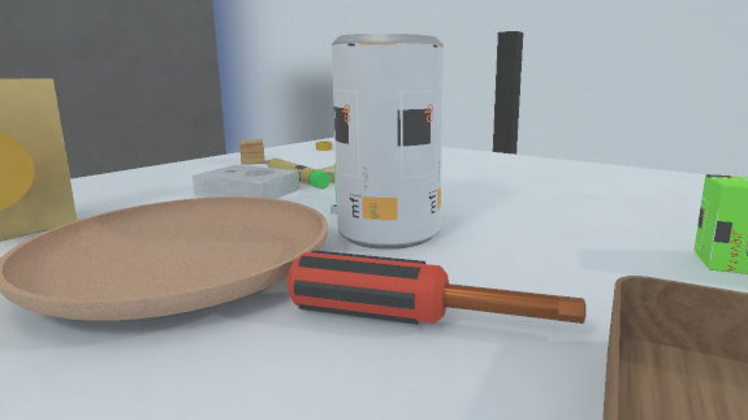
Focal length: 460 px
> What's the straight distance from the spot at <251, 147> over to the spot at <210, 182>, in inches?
5.7 inches
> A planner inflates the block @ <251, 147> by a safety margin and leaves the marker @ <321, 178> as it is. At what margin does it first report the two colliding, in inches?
1.2 inches
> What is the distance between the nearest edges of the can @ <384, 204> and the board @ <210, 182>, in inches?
3.5 inches
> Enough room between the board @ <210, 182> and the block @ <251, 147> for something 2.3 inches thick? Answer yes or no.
yes
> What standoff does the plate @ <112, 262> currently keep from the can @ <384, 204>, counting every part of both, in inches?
0.5 inches
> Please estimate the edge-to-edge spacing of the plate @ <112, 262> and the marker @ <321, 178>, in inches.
3.8 inches
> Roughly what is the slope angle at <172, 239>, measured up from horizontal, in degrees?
0°
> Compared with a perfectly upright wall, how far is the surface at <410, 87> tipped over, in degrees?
0°
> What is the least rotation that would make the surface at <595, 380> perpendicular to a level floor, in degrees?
90°
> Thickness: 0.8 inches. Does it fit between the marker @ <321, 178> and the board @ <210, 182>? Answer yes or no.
no
